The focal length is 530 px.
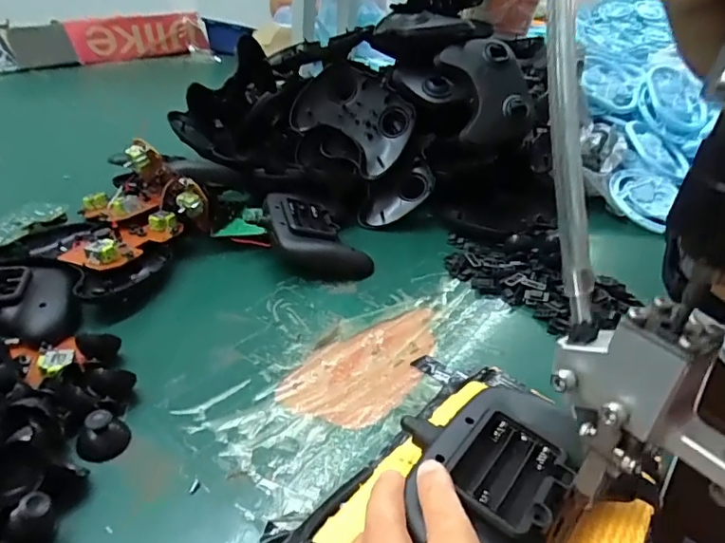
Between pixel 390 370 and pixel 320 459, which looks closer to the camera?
pixel 320 459

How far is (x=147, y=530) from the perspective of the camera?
0.25 meters

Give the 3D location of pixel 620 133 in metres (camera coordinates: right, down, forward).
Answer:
(0.348, -0.187, 0.713)

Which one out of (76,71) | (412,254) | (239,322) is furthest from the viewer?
(76,71)

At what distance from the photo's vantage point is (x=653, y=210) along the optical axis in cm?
61.8

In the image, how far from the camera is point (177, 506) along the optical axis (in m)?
0.27

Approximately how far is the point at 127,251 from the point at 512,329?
314mm

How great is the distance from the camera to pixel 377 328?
1.323ft

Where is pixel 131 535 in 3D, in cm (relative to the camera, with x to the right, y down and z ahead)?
(-11.0, 12.6, 25.1)

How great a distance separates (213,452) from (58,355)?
0.12 metres

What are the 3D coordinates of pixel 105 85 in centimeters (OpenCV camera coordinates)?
(-46.0, -33.2, 94.5)

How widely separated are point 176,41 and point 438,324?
0.98 meters

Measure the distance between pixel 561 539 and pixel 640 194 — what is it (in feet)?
1.69

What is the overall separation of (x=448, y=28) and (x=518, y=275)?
292mm

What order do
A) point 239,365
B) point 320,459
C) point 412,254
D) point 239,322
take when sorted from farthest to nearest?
point 412,254
point 239,322
point 239,365
point 320,459

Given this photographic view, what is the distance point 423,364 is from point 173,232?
9.43 inches

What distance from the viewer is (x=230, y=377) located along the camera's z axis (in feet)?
1.13

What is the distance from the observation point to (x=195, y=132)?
61.3 cm

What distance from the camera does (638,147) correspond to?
707 mm

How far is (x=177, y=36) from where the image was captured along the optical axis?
1.11 metres

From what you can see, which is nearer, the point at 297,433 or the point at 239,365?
the point at 297,433

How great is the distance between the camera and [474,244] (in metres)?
0.52

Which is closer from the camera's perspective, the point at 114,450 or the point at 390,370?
the point at 114,450
